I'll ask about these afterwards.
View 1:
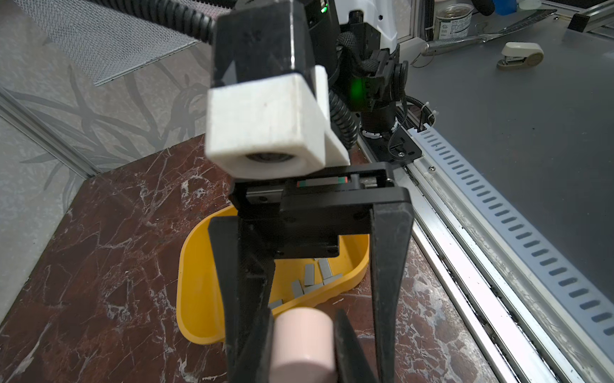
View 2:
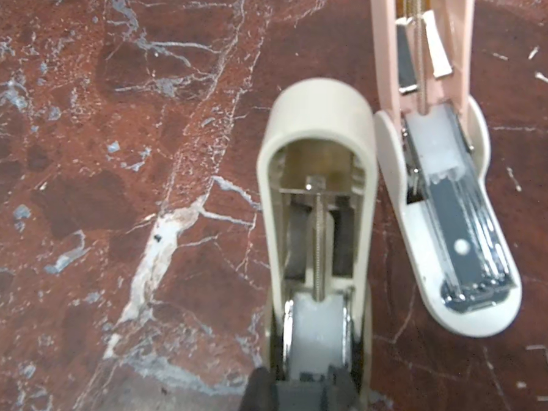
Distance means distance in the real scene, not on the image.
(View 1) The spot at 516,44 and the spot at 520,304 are 46.5 cm apart.
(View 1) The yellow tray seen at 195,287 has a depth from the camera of 31.9 cm.
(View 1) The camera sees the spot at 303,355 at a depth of 7.1 cm.
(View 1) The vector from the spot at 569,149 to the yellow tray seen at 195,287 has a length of 55.4 cm.
